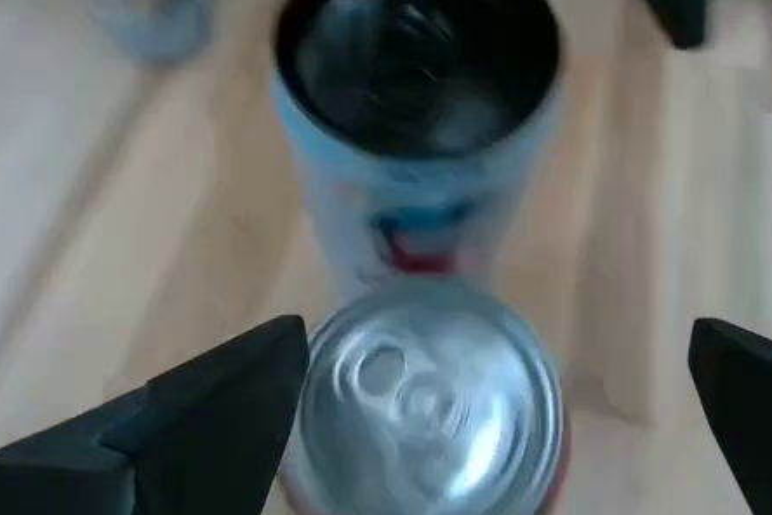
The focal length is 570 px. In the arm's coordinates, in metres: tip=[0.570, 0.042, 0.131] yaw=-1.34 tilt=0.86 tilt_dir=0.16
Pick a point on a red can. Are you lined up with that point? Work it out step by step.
Red can: pixel (428, 409)
Where the gripper would land, going straight down: (498, 350)
Offset right in the picture ≈ -0.014 m
Offset up in the picture ≈ -0.011 m
Picture right, in the arm's axes = (cos(yaw), sin(yaw)) = (cos(-1.34), sin(-1.34)) = (0.229, -0.973)
Picture up, in the arm's axes = (-sin(yaw), cos(yaw)) = (0.973, 0.229)
Move = offset right × picture right + offset up × picture up = -0.014 × (0.229, -0.973) + (-0.011) × (0.973, 0.229) = (-0.014, 0.011) m
Goal = tip + move = (0.570, 0.042) + (-0.014, 0.011) = (0.556, 0.053) m
Distance to move = √((-0.014)² + 0.011²) = 0.018 m
Lined up (within 0.02 m)? 0.018 < 0.02, so yes
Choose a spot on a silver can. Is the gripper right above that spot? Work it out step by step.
Silver can: pixel (409, 105)
Where the gripper would land, going straight down: (498, 350)
Offset right in the picture ≈ -0.020 m
Offset up in the picture ≈ 0.037 m
Picture right, in the arm's axes = (cos(yaw), sin(yaw)) = (cos(-1.34), sin(-1.34)) = (0.229, -0.973)
Picture up, in the arm's axes = (-sin(yaw), cos(yaw)) = (0.973, 0.229)
Move = offset right × picture right + offset up × picture up = -0.020 × (0.229, -0.973) + 0.037 × (0.973, 0.229) = (0.031, 0.028) m
Goal = tip + move = (0.570, 0.042) + (0.031, 0.028) = (0.601, 0.070) m
Distance to move = √(0.031² + 0.028²) = 0.042 m
Lined up (within 0.02 m)? 0.042 ≥ 0.02, so no
